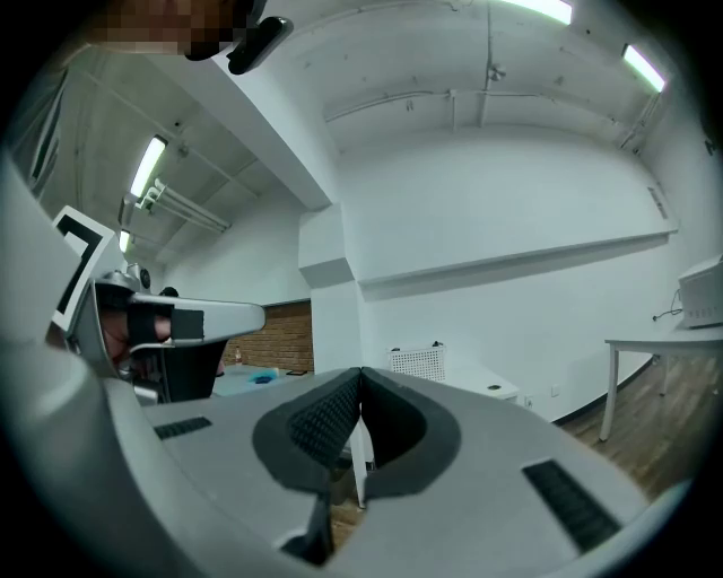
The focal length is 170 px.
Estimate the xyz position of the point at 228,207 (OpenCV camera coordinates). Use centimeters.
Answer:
(-211.2, -129.2, 219.6)

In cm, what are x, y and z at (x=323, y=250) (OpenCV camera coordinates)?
(-27.3, -27.9, 124.0)

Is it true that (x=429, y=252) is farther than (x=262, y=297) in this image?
No

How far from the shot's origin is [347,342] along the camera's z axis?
3.886 feet

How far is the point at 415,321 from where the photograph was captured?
1.240 metres

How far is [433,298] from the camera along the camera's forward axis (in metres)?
1.231

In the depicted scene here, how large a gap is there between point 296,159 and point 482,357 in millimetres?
1820

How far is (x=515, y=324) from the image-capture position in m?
0.976

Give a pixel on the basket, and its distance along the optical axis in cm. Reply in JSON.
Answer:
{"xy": [419, 361], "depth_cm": 87.4}

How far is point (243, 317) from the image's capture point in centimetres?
12.4

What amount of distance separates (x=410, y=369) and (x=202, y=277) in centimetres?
333.2

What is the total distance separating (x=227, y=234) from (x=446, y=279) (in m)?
3.042

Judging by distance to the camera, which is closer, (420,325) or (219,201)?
(420,325)

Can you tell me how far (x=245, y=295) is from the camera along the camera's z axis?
1745 millimetres

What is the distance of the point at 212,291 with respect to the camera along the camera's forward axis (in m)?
2.054

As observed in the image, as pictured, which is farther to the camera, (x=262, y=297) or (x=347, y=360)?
(x=262, y=297)

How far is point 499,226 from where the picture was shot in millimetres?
1016

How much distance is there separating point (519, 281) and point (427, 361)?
0.966 meters
